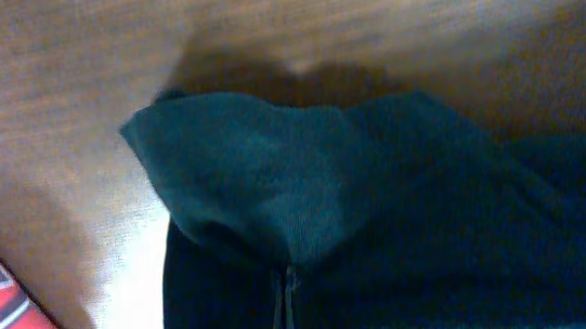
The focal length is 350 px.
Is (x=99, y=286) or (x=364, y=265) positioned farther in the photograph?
(x=99, y=286)

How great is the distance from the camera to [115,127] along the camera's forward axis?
6.05 inches

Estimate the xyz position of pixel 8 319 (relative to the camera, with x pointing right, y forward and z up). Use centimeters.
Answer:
(-15.4, 18.8, -8.4)

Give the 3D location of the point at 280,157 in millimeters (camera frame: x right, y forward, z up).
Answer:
(-5, 133, 3)

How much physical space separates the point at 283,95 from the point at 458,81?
67 millimetres

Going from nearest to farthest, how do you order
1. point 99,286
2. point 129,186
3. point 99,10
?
point 99,10
point 129,186
point 99,286

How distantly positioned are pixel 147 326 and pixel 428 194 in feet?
0.60

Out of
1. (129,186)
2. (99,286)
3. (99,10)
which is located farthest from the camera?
(99,286)

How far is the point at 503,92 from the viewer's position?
13.3 cm

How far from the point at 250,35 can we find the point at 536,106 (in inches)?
4.41

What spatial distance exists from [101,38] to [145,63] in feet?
0.06

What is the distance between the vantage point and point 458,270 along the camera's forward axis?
0.13 metres

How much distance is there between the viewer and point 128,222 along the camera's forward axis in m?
0.18

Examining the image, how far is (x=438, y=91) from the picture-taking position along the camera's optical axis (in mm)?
135

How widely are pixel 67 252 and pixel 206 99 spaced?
130 millimetres

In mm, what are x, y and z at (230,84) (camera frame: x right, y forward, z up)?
(-25, 141, 32)

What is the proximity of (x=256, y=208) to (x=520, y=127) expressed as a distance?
108 millimetres

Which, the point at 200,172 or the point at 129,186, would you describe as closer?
the point at 200,172

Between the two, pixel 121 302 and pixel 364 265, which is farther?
pixel 121 302

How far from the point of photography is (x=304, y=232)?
0.432 ft

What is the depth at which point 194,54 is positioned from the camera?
0.14 meters

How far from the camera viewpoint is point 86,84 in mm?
146

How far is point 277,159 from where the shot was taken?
0.13 m
